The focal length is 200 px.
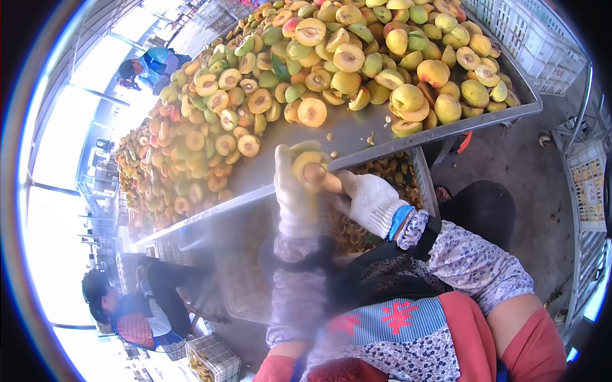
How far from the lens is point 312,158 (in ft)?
0.920

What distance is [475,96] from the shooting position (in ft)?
0.818

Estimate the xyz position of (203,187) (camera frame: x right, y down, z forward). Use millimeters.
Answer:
(-355, -23, 507)

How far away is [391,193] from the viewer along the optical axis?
11.56 inches

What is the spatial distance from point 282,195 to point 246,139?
0.277 meters

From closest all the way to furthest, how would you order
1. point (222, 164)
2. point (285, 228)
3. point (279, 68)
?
point (285, 228), point (279, 68), point (222, 164)

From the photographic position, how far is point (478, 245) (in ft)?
0.661

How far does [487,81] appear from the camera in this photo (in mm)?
222

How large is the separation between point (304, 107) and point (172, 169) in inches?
18.44

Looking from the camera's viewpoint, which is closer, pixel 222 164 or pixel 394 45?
pixel 394 45

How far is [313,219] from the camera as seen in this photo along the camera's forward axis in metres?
0.282

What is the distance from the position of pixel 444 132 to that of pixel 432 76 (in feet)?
0.357

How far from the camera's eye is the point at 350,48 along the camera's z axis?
0.297 meters

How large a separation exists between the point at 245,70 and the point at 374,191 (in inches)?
15.63

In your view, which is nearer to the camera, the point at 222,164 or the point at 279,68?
the point at 279,68

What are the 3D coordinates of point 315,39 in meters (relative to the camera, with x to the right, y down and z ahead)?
(-0.015, -0.318, 0.307)

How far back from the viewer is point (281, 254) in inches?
10.91

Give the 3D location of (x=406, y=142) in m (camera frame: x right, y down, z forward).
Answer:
(0.142, -0.089, 0.303)

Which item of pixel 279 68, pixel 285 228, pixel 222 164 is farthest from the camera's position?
pixel 222 164

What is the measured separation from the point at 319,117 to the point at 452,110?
0.886 ft

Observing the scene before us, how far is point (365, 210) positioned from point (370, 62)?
28.2cm

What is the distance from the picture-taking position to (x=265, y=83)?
1.375 feet
